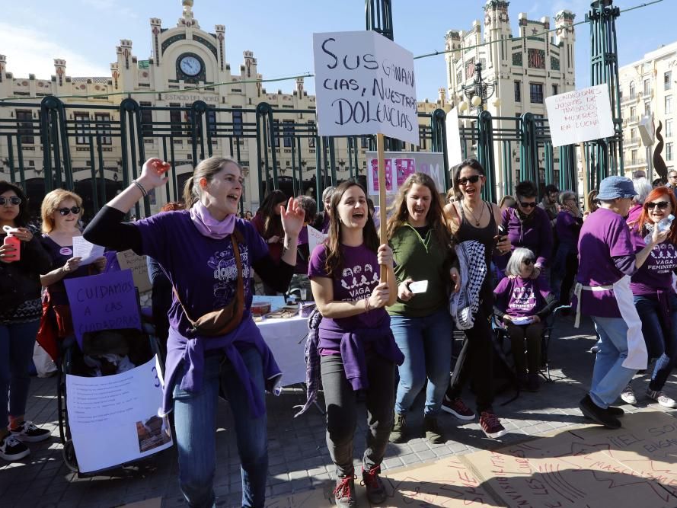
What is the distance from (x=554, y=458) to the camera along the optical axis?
3.30 m

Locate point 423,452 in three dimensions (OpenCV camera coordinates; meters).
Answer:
(0.60, 1.41, 3.48)

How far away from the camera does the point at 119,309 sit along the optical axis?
3663 millimetres

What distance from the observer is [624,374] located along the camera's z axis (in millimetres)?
3526

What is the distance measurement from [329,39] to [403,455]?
292cm

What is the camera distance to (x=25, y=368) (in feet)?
12.4

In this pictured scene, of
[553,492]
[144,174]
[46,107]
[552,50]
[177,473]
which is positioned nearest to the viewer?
[144,174]

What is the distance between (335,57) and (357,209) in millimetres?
1224

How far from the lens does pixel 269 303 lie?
430 cm

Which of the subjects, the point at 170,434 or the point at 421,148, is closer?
the point at 170,434

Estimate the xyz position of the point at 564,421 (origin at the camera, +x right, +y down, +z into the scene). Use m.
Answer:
(1.79, 1.32, 3.87)

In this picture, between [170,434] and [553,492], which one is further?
[170,434]

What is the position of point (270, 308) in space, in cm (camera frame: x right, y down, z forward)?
(-58, 46, 423)

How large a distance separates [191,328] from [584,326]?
235 inches

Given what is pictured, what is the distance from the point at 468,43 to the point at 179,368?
155ft

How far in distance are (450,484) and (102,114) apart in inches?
777

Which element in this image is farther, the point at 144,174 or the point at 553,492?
the point at 553,492

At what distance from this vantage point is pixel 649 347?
13.0ft

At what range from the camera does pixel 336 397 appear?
2.73 meters

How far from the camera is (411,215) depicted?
343 cm

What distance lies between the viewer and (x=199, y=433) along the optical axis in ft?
7.58

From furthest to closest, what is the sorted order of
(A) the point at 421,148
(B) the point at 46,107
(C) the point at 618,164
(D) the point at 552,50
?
(D) the point at 552,50 > (A) the point at 421,148 > (C) the point at 618,164 > (B) the point at 46,107

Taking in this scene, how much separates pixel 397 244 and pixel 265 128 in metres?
3.55
